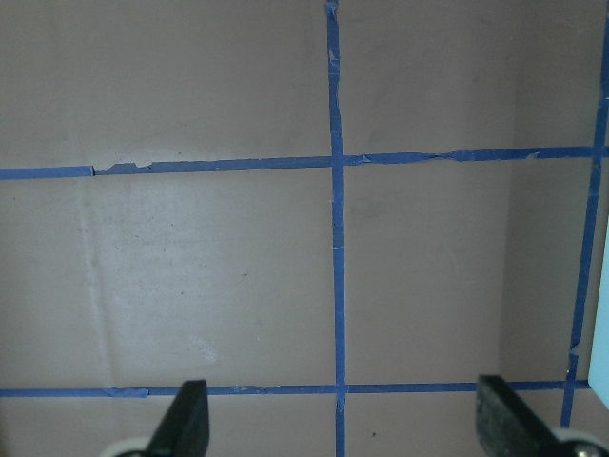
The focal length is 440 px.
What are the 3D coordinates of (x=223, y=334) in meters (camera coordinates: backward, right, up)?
(-0.459, -0.086, -0.110)

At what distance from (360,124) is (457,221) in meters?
0.130

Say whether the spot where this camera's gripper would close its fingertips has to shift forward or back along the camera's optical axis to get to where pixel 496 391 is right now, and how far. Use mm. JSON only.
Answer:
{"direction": "back", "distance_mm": 29}

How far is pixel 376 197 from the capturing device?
41.8 cm

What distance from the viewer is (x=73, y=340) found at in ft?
1.531

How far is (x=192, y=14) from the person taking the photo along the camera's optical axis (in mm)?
386

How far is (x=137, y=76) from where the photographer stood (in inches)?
15.75

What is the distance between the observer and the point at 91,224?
43.5cm

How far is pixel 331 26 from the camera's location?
384 mm

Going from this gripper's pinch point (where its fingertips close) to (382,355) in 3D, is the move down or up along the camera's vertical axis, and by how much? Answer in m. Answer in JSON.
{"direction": "down", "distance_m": 0.074}

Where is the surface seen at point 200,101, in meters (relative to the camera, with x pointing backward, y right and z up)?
(-0.403, -0.097, 0.116)

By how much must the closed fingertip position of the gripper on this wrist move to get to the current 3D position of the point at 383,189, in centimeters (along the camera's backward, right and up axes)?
(-25.6, 6.1, 9.4)

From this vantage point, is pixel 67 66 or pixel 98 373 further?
pixel 98 373

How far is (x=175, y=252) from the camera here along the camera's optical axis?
1.441 feet

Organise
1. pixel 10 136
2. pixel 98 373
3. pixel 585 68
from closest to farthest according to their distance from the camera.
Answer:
pixel 585 68 < pixel 10 136 < pixel 98 373

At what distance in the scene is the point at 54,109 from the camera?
41.0 cm

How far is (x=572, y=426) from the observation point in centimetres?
46.8

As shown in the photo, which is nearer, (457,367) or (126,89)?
(126,89)

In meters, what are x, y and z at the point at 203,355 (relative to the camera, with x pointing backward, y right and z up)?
(-0.465, -0.109, -0.134)

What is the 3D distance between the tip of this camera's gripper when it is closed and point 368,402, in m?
0.340

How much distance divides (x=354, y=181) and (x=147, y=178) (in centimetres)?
19.7

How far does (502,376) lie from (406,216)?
20.0 centimetres

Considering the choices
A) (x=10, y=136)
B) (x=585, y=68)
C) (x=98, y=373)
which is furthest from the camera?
(x=98, y=373)

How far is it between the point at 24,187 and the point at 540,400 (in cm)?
56.6

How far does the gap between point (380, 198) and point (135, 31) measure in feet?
0.872

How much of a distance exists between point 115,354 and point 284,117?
0.304m
